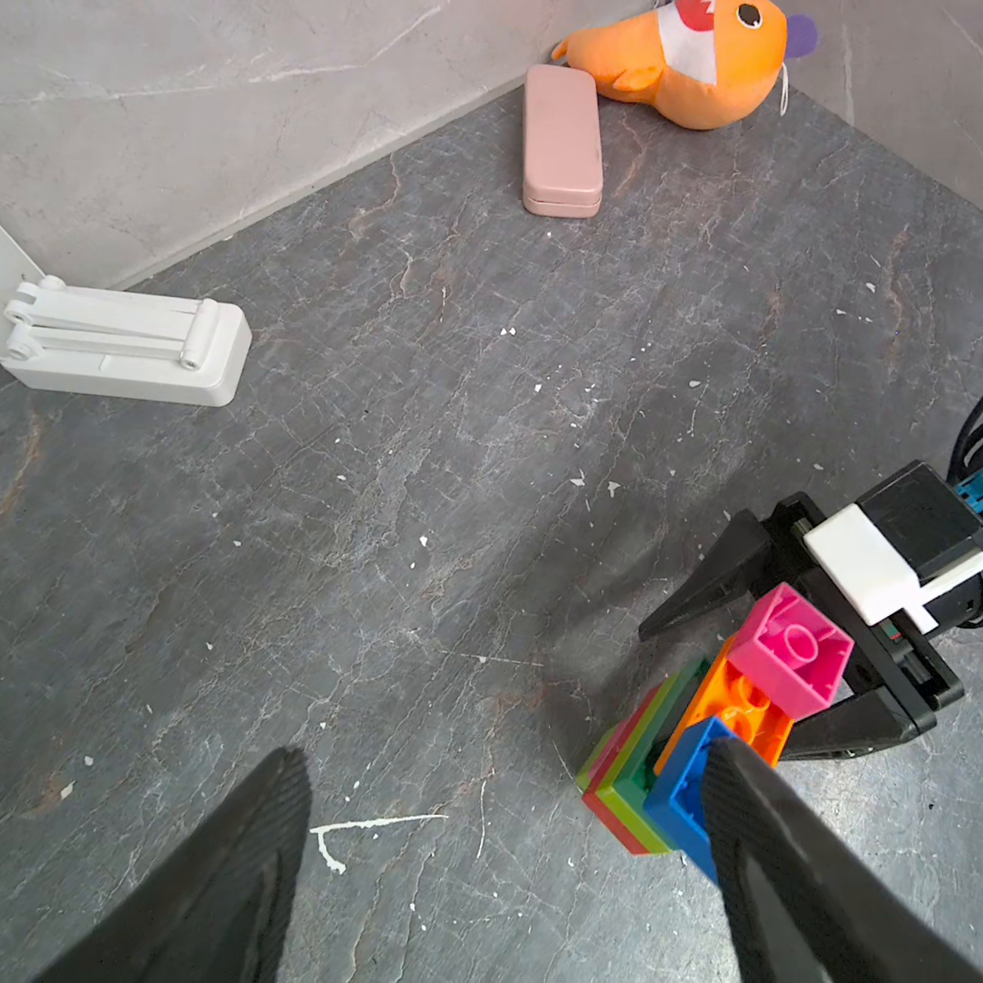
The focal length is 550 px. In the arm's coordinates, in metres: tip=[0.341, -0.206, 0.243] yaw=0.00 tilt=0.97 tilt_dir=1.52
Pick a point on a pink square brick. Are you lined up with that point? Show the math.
Pink square brick: at (790, 650)
Where the gripper would land, going straight down: (475, 790)
Offset right in the image ~ 0.112 m
Offset up in the image ~ 0.041 m
Image right, in the arm's axes = (cos(yaw), sin(yaw)) = (cos(0.00), sin(0.00)) = (1.000, 0.000)
Image up, in the arm's axes = (-sin(yaw), cos(yaw)) = (0.000, 1.000)
Move = offset right * image right + offset up * image up = 0.112 * (1.000, 0.000) + 0.041 * (0.000, 1.000) = (0.112, 0.041) m
New position = tip + move = (0.341, -0.206) + (0.112, 0.041) = (0.453, -0.165) m
Distance to move = sqrt(0.112**2 + 0.041**2) = 0.119 m
Lined up (within 0.02 m)? 0.119 >= 0.02, so no
